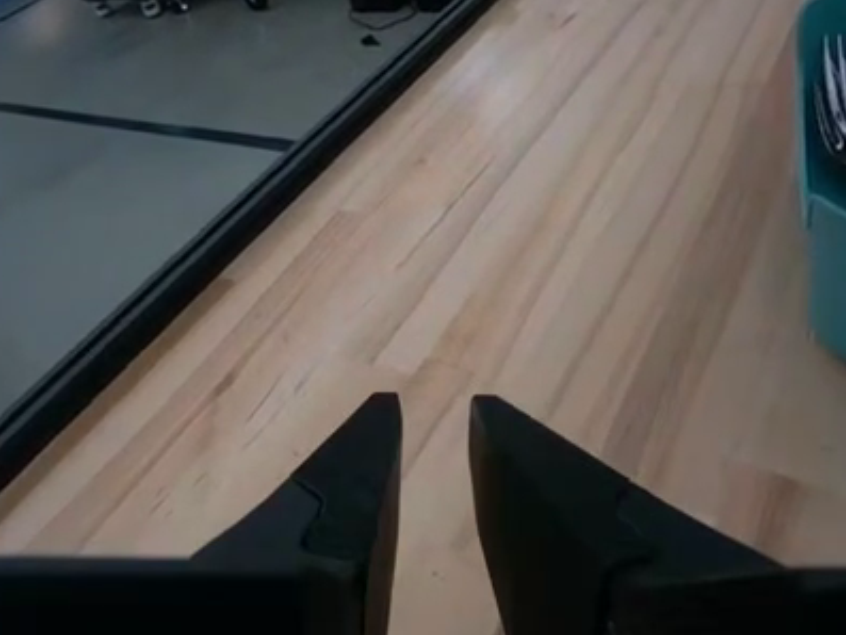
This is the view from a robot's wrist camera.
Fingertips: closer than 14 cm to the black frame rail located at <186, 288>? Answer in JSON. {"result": false}
